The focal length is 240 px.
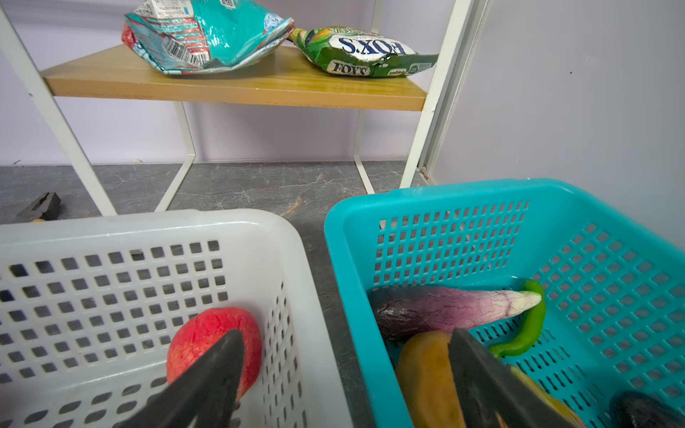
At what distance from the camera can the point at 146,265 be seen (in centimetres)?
14.9

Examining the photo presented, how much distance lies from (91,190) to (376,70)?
269 millimetres

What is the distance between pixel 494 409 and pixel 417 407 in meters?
0.083

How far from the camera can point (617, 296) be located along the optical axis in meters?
0.200

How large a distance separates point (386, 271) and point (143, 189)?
1.149 ft

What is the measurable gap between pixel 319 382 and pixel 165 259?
0.404 ft

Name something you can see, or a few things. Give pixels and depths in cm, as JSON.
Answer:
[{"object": "white basket", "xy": [148, 225], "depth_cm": 14.6}, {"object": "teal basket", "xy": [444, 193], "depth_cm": 20.6}, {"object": "red fruit", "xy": [207, 334], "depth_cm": 15.3}]

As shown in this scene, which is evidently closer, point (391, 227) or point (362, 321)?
point (362, 321)

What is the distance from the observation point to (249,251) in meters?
0.157

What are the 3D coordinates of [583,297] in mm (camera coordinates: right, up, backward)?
(218, -79, -220)

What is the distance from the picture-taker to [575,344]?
219 mm

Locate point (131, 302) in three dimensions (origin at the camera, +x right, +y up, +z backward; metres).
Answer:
(-0.139, -0.059, -0.155)

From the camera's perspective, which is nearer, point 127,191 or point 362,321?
point 362,321

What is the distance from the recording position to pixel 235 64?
0.591 ft

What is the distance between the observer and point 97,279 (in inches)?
5.71

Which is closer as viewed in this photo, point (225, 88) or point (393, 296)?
point (225, 88)

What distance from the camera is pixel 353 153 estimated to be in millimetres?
452

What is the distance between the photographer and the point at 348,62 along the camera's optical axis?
0.701 ft
